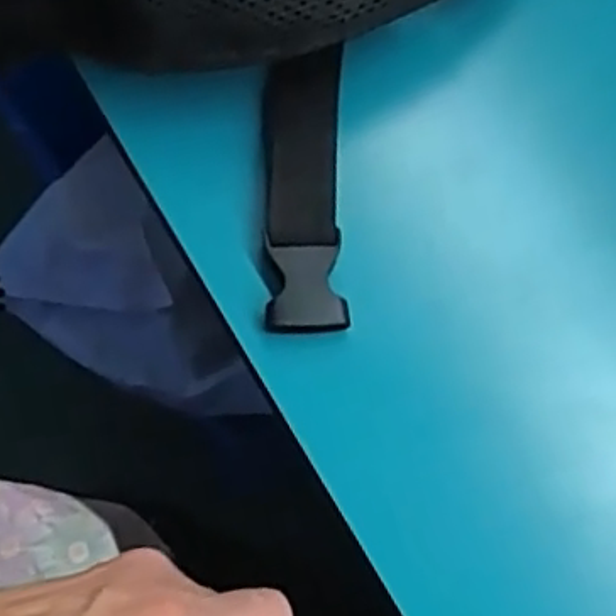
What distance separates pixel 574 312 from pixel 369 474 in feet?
0.334

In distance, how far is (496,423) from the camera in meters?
0.353

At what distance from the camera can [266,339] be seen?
359 mm

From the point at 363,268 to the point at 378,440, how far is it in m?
0.065

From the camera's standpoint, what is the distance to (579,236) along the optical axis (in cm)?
38.4

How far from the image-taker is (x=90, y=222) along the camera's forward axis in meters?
0.785

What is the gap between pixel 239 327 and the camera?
35.9 centimetres

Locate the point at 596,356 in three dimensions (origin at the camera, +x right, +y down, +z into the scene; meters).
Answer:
(0.109, 0.018, 0.364)

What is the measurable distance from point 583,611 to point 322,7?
0.231 metres

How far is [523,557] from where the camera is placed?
0.336 metres

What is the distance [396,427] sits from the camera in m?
0.354

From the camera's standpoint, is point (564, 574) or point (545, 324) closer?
point (564, 574)

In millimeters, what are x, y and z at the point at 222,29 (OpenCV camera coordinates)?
(-31, -98, 339)

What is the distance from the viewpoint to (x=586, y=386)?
14.12 inches

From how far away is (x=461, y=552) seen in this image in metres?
0.337

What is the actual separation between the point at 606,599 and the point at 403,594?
6.9 centimetres

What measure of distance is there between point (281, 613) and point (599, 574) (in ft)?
0.376

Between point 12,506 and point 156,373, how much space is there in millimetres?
327

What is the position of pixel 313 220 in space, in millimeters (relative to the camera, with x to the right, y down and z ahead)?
(2, -32, 359)
